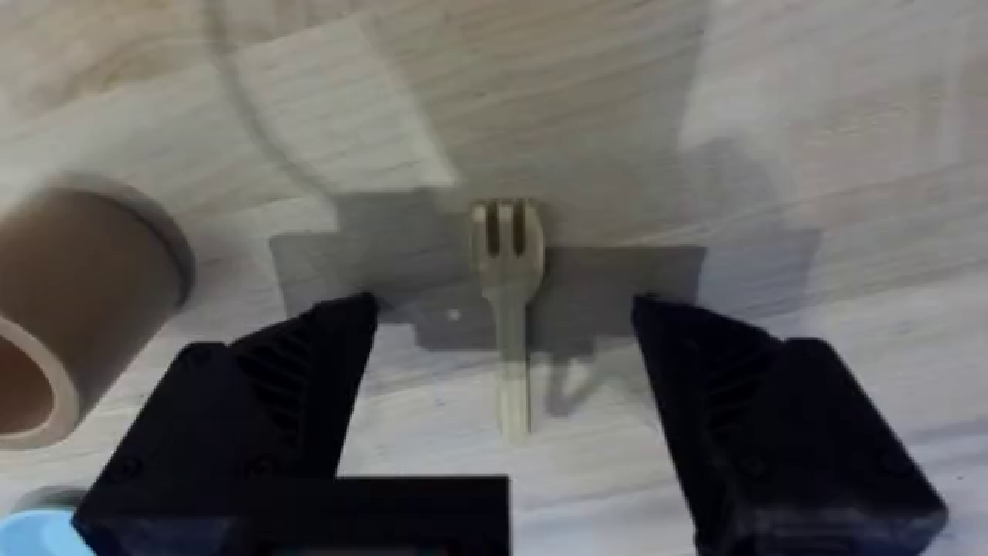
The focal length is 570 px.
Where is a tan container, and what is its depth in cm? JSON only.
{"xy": [94, 280], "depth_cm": 16.3}
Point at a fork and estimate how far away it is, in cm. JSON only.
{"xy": [505, 238], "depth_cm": 18.7}
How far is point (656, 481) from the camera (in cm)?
25.9
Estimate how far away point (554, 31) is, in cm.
15.6
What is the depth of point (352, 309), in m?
0.19
